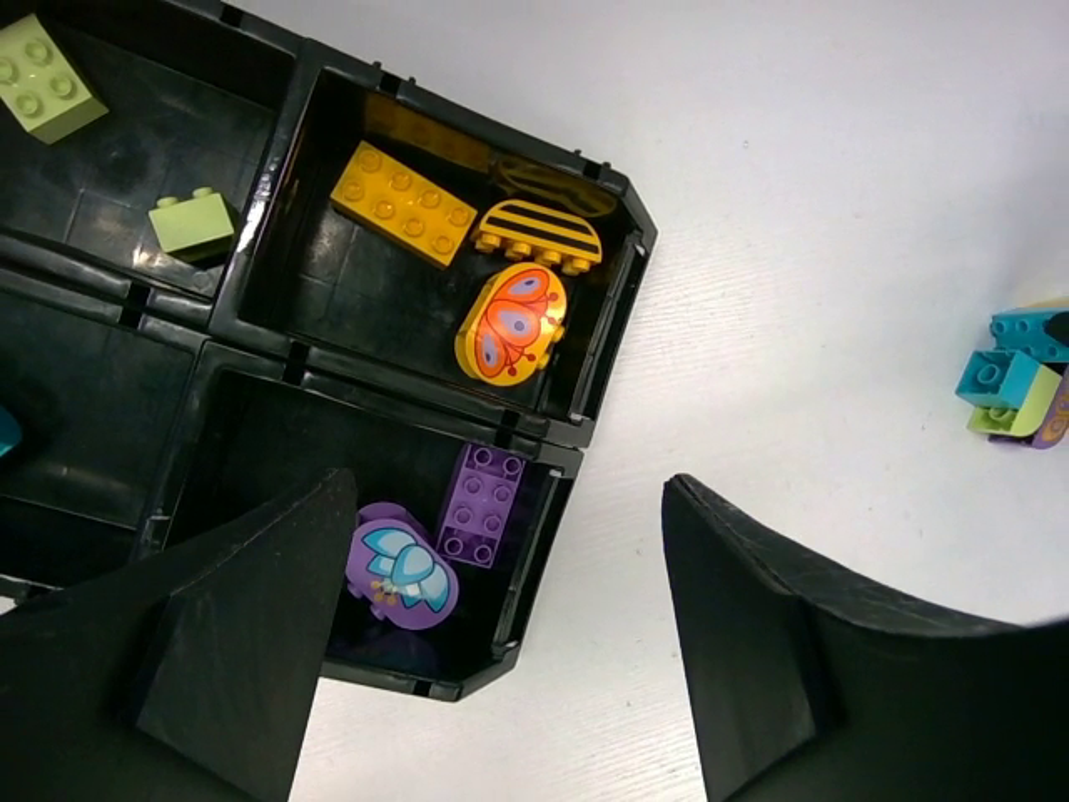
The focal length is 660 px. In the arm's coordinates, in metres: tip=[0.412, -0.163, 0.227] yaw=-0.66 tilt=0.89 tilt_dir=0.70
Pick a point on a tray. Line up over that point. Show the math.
Tray: pixel (635, 266)
Where the gripper would land: (423, 437)
Gap right in the picture ~ 0.103 m
Gap up in the picture ~ 0.089 m
Picture right, in the arm's axes = (cos(yaw), sin(yaw)) = (cos(-0.66), sin(-0.66)) = (0.790, -0.613)
Picture up, in the arm's axes = (-sin(yaw), cos(yaw)) = (0.613, 0.790)
Move = gap right * picture right + gap up * picture up = 0.103 * (0.790, -0.613) + 0.089 * (0.613, 0.790) = (0.136, 0.007) m
Target = tip + move = (0.412, -0.163) + (0.136, 0.007) = (0.548, -0.156) m
Distance to move = sqrt(0.136**2 + 0.007**2) = 0.136 m
Lined up already (within 0.02 m)? 0.136 >= 0.02, so no
